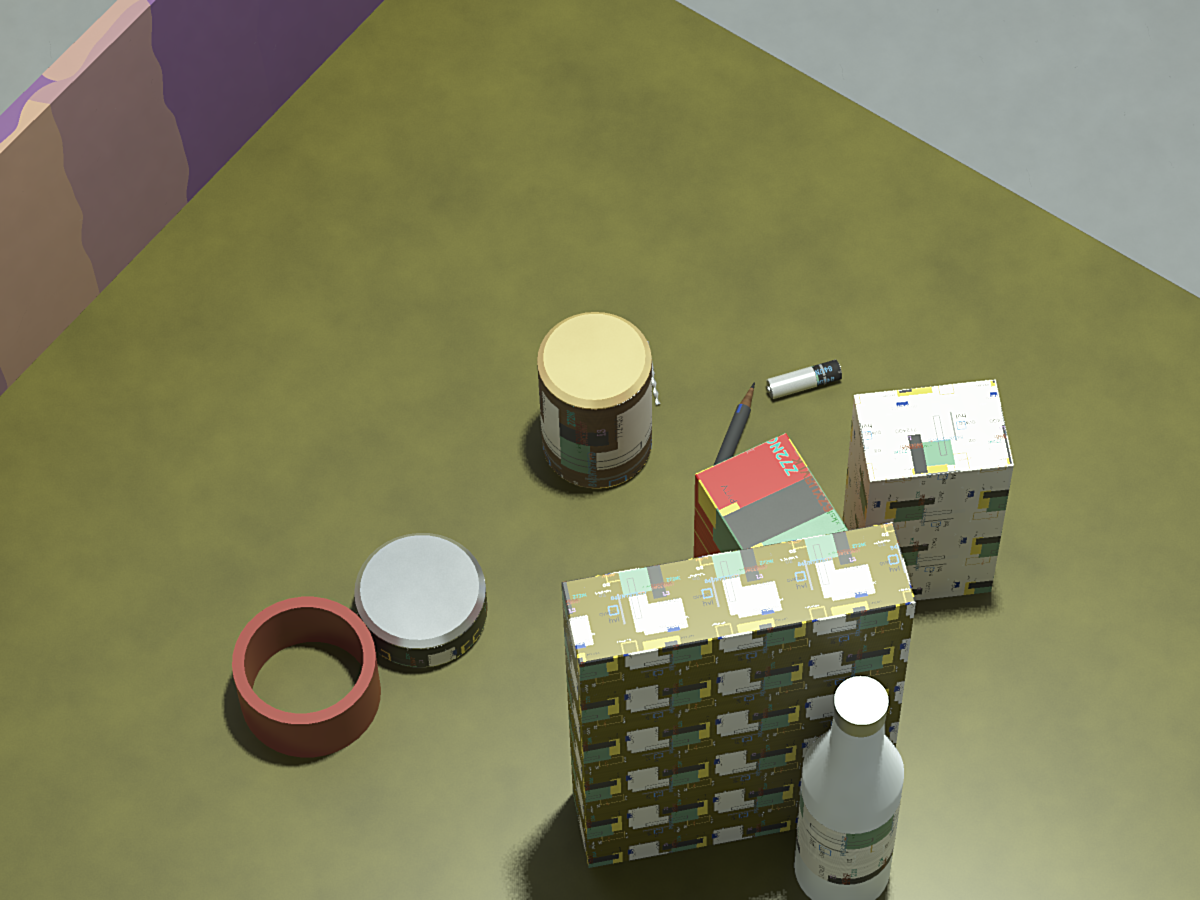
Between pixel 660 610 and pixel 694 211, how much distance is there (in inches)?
21.48

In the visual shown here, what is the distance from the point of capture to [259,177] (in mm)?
2363

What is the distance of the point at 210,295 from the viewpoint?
2.312 metres

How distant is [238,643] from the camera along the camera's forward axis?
83.34 inches

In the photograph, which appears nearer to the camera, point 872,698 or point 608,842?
point 872,698

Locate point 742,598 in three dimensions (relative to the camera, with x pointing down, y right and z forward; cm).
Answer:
(8.3, 8.0, 186.5)

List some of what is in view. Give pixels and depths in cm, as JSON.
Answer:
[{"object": "box", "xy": [722, 684], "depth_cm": 190.2}]

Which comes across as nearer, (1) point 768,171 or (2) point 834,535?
(2) point 834,535

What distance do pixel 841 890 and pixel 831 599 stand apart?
0.259 metres

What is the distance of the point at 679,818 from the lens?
2048 millimetres

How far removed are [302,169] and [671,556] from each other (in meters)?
0.409

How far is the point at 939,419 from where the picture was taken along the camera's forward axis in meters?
2.058

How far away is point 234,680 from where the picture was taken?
6.915 ft

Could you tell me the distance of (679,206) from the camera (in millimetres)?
2344

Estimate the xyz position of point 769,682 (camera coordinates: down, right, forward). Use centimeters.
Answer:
(13.4, 9.7, 191.2)

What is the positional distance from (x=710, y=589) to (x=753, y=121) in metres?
0.603

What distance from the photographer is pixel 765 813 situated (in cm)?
206.7

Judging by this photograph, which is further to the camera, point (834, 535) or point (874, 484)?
point (874, 484)
